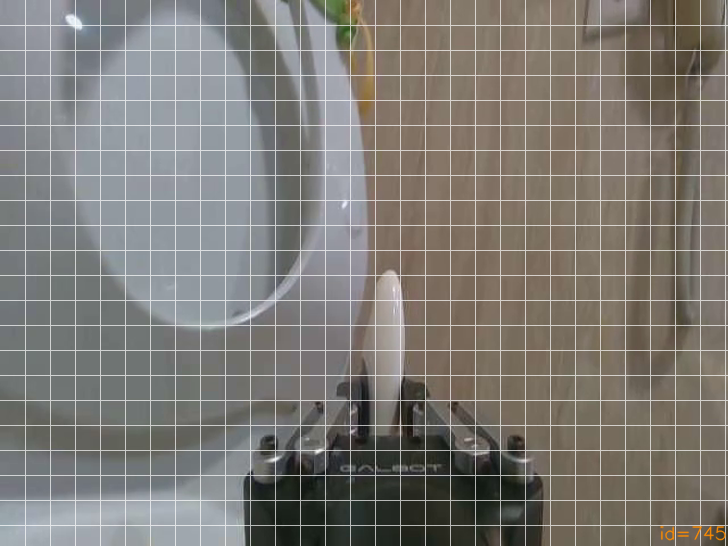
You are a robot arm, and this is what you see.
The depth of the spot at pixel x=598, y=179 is 0.597 meters.
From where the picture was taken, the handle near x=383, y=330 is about 0.194 meters away.
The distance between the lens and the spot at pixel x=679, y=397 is 0.481 meters.
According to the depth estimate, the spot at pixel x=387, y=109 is 0.893 meters from the camera.
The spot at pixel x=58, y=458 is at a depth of 0.244 meters.
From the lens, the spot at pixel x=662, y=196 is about 0.538 meters away.
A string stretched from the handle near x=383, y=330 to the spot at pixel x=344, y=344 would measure 0.206 meters.
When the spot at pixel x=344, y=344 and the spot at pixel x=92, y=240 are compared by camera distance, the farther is the spot at pixel x=344, y=344.
